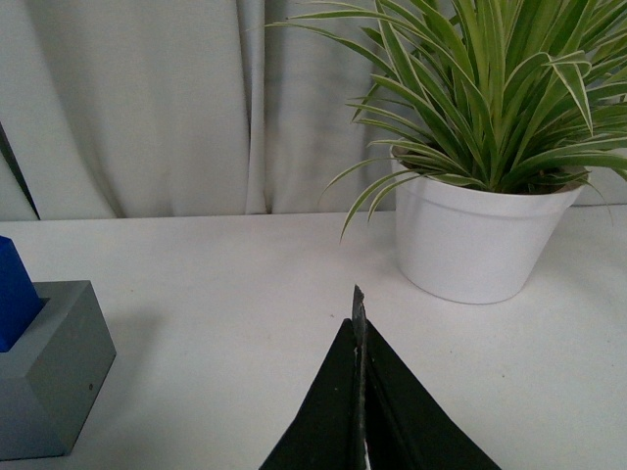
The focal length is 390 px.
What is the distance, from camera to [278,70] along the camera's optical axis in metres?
0.458

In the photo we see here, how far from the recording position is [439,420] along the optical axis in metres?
0.066

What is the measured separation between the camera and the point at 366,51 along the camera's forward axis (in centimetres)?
36.4

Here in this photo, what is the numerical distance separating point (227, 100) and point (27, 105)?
23.1cm

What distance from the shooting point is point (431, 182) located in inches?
13.40

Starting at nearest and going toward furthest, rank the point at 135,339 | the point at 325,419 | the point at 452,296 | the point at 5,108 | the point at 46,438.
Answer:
the point at 325,419 → the point at 46,438 → the point at 135,339 → the point at 452,296 → the point at 5,108

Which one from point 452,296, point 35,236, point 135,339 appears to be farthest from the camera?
point 35,236

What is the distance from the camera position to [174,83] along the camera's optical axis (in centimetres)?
45.8

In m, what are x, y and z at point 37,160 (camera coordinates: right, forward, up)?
(-0.353, 0.494, 0.102)

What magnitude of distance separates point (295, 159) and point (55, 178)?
1.051 ft

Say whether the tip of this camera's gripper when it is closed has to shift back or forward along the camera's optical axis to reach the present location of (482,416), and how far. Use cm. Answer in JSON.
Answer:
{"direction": "forward", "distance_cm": 18.7}

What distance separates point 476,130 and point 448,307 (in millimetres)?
174

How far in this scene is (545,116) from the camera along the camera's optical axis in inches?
12.06

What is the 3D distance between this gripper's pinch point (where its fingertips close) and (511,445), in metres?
0.245

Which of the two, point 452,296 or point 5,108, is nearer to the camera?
point 452,296

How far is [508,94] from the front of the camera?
30.8cm

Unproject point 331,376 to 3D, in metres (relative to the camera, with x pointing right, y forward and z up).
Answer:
(0.003, 0.075, -0.026)

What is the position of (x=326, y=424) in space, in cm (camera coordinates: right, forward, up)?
(0.2, 6.4, -3.0)

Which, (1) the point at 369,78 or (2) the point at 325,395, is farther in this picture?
(1) the point at 369,78

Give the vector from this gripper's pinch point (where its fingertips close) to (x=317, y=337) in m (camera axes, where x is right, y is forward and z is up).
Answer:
(-0.004, 0.259, -0.068)

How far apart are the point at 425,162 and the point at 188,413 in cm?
30.5

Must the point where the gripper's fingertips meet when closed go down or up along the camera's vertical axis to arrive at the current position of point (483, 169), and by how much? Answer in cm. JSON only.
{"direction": "up", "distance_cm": 8.5}

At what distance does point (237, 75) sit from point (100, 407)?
359 millimetres

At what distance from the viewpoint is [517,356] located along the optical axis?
33.8 centimetres

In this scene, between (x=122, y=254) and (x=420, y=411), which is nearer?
(x=420, y=411)

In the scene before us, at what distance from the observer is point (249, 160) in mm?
515

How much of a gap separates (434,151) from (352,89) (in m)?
0.185
